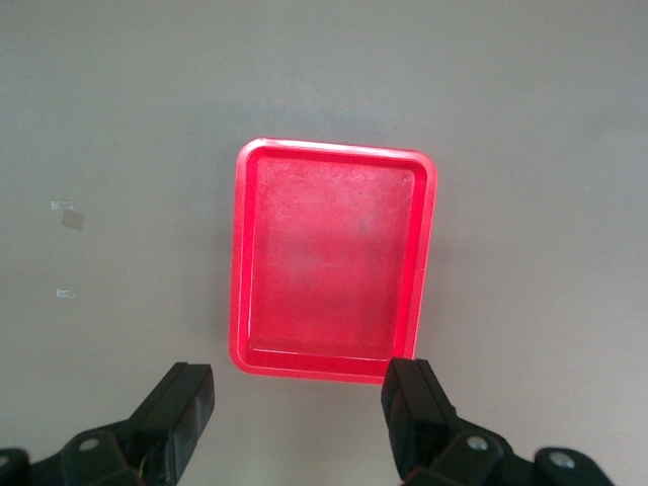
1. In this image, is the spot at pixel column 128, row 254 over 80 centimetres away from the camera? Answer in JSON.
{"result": false}
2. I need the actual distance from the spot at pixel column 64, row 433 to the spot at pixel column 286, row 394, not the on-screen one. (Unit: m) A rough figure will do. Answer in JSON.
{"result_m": 0.36}
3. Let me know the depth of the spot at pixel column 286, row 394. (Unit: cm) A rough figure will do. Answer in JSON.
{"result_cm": 60}
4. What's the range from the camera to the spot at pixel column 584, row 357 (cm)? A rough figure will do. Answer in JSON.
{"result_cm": 58}
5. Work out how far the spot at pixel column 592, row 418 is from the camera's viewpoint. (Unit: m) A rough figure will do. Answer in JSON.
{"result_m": 0.60}
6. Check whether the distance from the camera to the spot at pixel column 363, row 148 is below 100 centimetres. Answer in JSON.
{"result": true}
